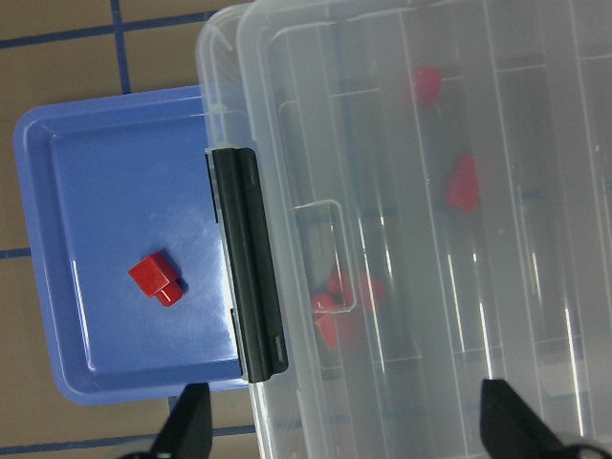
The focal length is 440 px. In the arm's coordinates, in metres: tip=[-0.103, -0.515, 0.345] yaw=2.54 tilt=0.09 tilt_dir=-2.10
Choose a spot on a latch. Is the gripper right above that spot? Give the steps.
Latch: pixel (247, 269)
Where the gripper would land: (324, 274)
Gap right in the image ≈ -0.059 m
Gap up in the image ≈ 0.027 m
Image right, in the arm's axes = (cos(yaw), sin(yaw)) = (cos(2.54), sin(2.54)) = (-0.824, 0.566)
Image up, in the arm's axes = (-sin(yaw), cos(yaw)) = (-0.566, -0.824)
Move = gap right × image right + gap up × image up = -0.059 × (-0.824, 0.566) + 0.027 × (-0.566, -0.824) = (0.033, -0.056) m
Goal = tip + move = (-0.103, -0.515) + (0.033, -0.056) = (-0.070, -0.571) m
Length of the move = √(0.033² + (-0.056)²) = 0.065 m
Lined up (within 0.02 m)? 0.065 ≥ 0.02, so no
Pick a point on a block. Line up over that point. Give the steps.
Block: pixel (155, 277)
Where the gripper would land: (324, 274)
Gap right in the image ≈ -0.181 m
Gap up in the image ≈ 0.004 m
Image right, in the arm's axes = (cos(yaw), sin(yaw)) = (cos(2.54), sin(2.54)) = (-0.824, 0.566)
Image up, in the arm's axes = (-sin(yaw), cos(yaw)) = (-0.566, -0.824)
Move = gap right × image right + gap up × image up = -0.181 × (-0.824, 0.566) + 0.004 × (-0.566, -0.824) = (0.147, -0.106) m
Goal = tip + move = (-0.103, -0.515) + (0.147, -0.106) = (0.044, -0.621) m
Length of the move = √(0.147² + (-0.106)²) = 0.181 m
Already lined up (within 0.02 m)? 0.181 ≥ 0.02, so no
